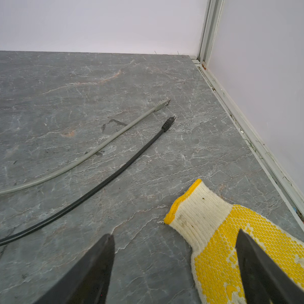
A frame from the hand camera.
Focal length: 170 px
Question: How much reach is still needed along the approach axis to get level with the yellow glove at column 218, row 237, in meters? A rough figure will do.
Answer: I'd say 0.07 meters.

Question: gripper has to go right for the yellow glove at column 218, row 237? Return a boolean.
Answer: true

